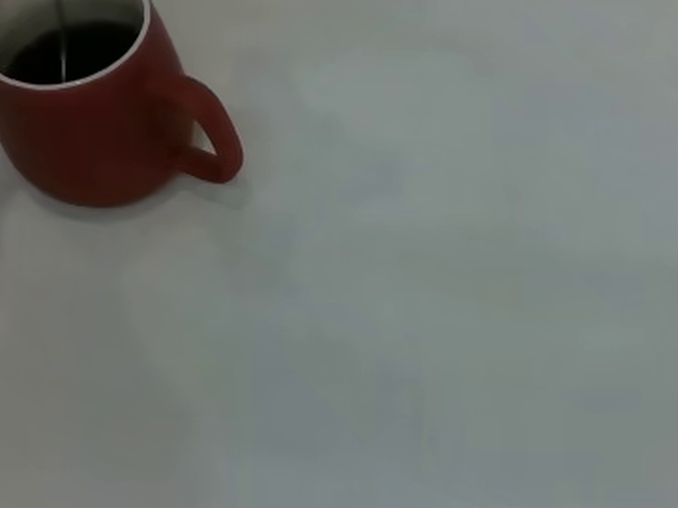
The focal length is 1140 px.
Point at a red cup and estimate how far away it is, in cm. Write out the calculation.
Position in the image: (85, 124)
Opposite edges: (7, 156), (172, 45)
Apparent size = √((172 - 7)² + (156 - 45)²) = 199 px
True size ≈ 9.7 cm
Depth = focal length × true size / apparent size = 1140 × 9.7 / 199 = 55.6 cm
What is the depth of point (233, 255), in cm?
56.2
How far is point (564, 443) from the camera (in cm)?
51.5
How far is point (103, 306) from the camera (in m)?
0.55
